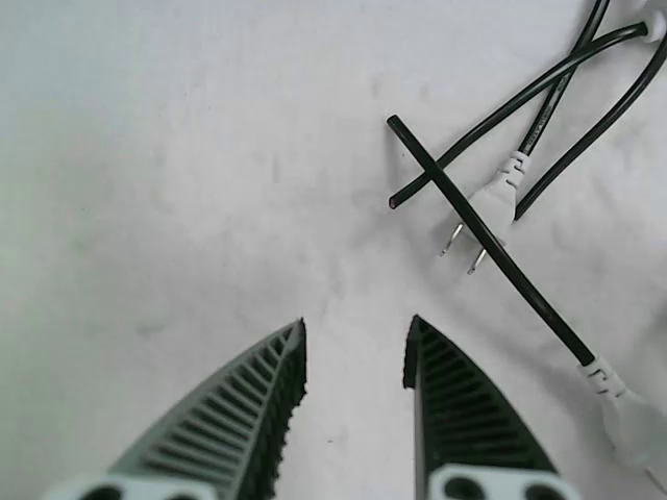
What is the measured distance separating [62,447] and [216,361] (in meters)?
0.07

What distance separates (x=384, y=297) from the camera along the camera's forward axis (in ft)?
0.57

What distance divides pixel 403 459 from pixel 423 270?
2.68 inches

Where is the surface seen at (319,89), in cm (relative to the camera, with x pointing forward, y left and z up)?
(18.3, 0.1, 6.0)

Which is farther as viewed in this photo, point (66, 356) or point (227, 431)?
point (66, 356)

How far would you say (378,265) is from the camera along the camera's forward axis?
17.6 centimetres

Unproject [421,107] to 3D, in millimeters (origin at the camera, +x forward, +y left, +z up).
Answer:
(178, -37, 51)

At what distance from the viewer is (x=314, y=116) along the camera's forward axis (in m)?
0.18

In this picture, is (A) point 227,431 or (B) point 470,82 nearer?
(A) point 227,431

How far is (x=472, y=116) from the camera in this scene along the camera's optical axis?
177 mm

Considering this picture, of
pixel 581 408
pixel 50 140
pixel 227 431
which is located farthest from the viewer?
pixel 50 140

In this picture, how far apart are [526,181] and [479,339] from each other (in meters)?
0.06

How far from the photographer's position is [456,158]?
0.582ft

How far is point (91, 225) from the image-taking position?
190 millimetres

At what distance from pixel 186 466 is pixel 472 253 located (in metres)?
0.13

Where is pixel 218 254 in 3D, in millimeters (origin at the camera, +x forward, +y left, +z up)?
(183, 40, -4)

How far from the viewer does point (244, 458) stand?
81mm

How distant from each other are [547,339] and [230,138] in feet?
0.46

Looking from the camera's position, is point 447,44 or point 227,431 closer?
point 227,431

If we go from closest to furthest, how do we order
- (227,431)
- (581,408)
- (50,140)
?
(227,431), (581,408), (50,140)

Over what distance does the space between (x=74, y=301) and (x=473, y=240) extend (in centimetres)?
15.5

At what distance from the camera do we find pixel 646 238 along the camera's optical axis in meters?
0.17

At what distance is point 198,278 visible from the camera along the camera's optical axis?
0.600 feet
